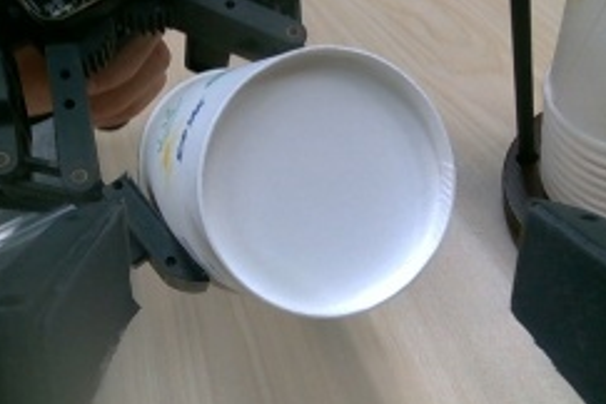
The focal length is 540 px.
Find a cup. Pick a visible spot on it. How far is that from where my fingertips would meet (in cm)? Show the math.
Where the fingertips would meet: pixel (316, 228), depth ≈ 11.2 cm
Cup: pixel (298, 158), depth ≈ 10.6 cm
Forward = object depth − fingertip depth = 10.6 − 11.2 = -0.6 cm
Right of the fingertips ≈ -0.4 cm
Down from the fingertips ≈ -1.4 cm
Total distance = √(forward² + right² + down²) = √((-0.6)² + (-0.4)² + (-1.4)²) = 1.6 cm
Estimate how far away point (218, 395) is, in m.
0.22
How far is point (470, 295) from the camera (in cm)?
21.2
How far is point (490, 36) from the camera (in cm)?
30.6
